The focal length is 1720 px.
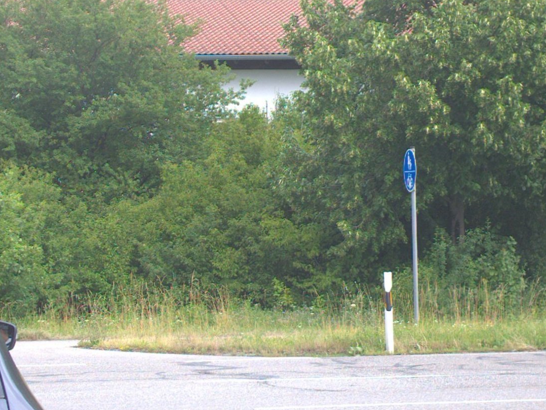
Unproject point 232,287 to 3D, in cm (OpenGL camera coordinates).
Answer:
(-77, -155, -3239)

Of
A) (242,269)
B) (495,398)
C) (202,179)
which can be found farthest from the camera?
(202,179)

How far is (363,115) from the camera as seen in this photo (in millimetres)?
29587

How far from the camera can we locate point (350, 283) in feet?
103

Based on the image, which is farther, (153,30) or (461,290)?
(153,30)

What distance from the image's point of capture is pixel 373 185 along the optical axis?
1194 inches

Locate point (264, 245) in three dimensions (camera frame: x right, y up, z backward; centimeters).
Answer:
(-15, -74, -3200)

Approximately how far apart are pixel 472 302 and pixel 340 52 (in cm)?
483

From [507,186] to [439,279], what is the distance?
2136 mm

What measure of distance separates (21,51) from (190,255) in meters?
7.51

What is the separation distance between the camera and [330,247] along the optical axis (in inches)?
1227

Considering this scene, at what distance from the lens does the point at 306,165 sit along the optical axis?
108 ft

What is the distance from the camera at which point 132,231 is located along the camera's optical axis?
32942mm

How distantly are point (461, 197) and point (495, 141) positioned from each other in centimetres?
265

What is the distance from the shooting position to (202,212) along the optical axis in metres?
33.4

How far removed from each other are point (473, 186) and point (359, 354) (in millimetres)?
9122

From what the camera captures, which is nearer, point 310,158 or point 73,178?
point 310,158

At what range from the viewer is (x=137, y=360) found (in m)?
21.0

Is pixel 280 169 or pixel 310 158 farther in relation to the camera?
pixel 280 169

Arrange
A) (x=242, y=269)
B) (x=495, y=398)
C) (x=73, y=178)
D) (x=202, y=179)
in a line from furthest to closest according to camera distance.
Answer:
(x=73, y=178) > (x=202, y=179) > (x=242, y=269) > (x=495, y=398)

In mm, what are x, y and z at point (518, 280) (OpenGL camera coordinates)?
(4265, -1311, -30009)

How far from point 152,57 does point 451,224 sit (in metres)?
8.11

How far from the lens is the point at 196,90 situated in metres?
36.1
